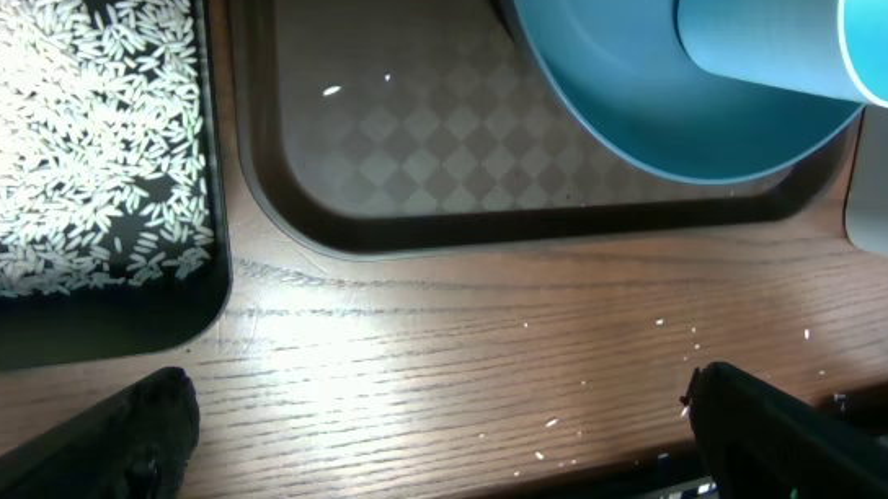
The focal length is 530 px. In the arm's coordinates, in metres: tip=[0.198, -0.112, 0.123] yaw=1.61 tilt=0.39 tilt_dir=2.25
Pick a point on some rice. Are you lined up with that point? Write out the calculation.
Rice: pixel (56, 90)
Spot straight below the gripper: (337, 219)
Offset right in the picture ≈ -0.092 m
Offset up in the picture ≈ 0.052 m
Picture right, in the arm's axes = (cos(yaw), sin(yaw)) = (cos(1.61), sin(1.61)) = (-0.039, 0.999)
Picture up, in the arm's axes = (-sin(yaw), cos(yaw)) = (-0.999, -0.039)
Move = offset right × picture right + offset up × picture up = -0.092 × (-0.039, 0.999) + 0.052 × (-0.999, -0.039) = (-0.048, -0.094) m
New position = tip + move = (0.198, -0.112) + (-0.048, -0.094) = (0.150, -0.206) m
Distance to move = √((-0.048)² + (-0.094)²) = 0.106 m
Lined up (within 0.02 m)? 0.106 ≥ 0.02, so no
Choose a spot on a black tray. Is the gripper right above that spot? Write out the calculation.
Black tray: pixel (438, 158)
Spot straight below the gripper: (337, 219)
Offset right in the picture ≈ 0.043 m
Offset up in the picture ≈ 0.023 m
Picture right, in the arm's axes = (cos(yaw), sin(yaw)) = (cos(1.61), sin(1.61)) = (-0.039, 0.999)
Picture up, in the arm's axes = (-sin(yaw), cos(yaw)) = (-0.999, -0.039)
Move = offset right × picture right + offset up × picture up = 0.043 × (-0.039, 0.999) + 0.023 × (-0.999, -0.039) = (-0.025, 0.042) m
New position = tip + move = (0.198, -0.112) + (-0.025, 0.042) = (0.173, -0.070) m
Distance to move = √((-0.025)² + 0.042²) = 0.049 m
Lined up (within 0.02 m)? 0.049 ≥ 0.02, so no
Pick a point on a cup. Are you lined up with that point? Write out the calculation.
Cup: pixel (818, 2)
Spot straight below the gripper: (337, 219)
Offset right in the picture ≈ 0.141 m
Offset up in the picture ≈ 0.082 m
Picture right, in the arm's axes = (cos(yaw), sin(yaw)) = (cos(1.61), sin(1.61)) = (-0.039, 0.999)
Picture up, in the arm's axes = (-sin(yaw), cos(yaw)) = (-0.999, -0.039)
Move = offset right × picture right + offset up × picture up = 0.141 × (-0.039, 0.999) + 0.082 × (-0.999, -0.039) = (-0.087, 0.138) m
New position = tip + move = (0.198, -0.112) + (-0.087, 0.138) = (0.111, 0.026) m
Distance to move = √((-0.087)² + 0.138²) = 0.163 m
Lined up (within 0.02 m)? 0.163 ≥ 0.02, so no
